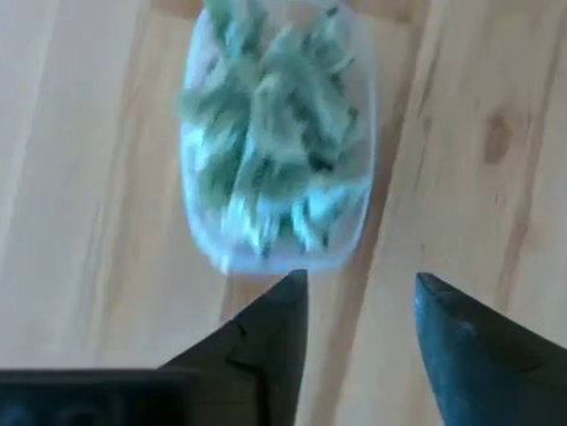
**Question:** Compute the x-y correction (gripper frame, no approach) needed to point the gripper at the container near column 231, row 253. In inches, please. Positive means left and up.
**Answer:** +2.4, -1.1

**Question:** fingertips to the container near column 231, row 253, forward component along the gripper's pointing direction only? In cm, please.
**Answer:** 9.1

